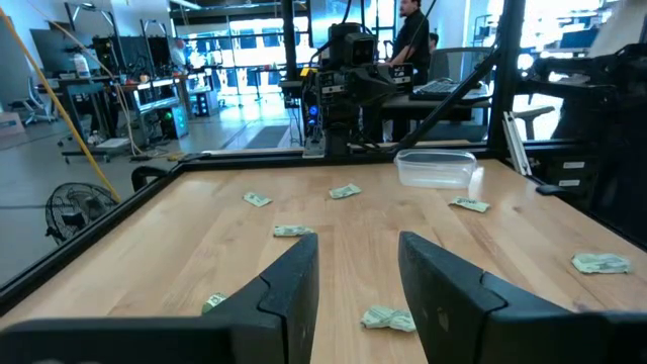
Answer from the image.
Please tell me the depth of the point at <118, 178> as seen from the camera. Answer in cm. The point at <118, 178> is at a depth of 328.4 cm.
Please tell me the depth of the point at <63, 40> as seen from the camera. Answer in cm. The point at <63, 40> is at a depth of 352.8 cm.
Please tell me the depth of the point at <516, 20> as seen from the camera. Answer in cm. The point at <516, 20> is at a depth of 63.4 cm.
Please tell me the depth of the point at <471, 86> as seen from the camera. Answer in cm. The point at <471, 86> is at a depth of 68.2 cm.
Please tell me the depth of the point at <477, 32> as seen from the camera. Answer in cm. The point at <477, 32> is at a depth of 471.3 cm.
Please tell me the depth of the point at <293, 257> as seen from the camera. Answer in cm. The point at <293, 257> is at a depth of 8.6 cm.
